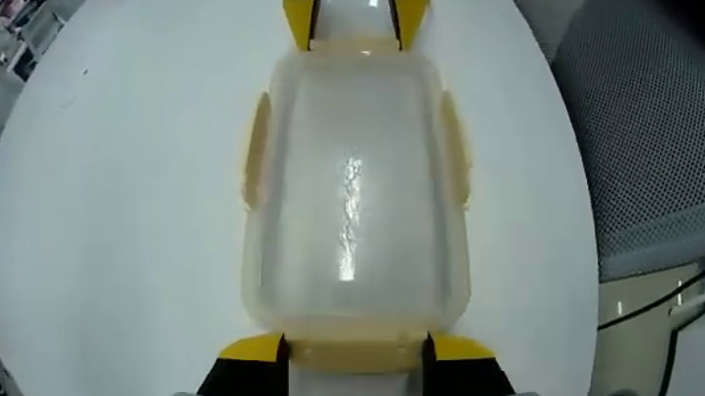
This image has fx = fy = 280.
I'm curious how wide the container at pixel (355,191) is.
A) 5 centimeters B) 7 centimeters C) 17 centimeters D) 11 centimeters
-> D
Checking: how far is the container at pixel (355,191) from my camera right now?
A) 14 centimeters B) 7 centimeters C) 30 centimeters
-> A
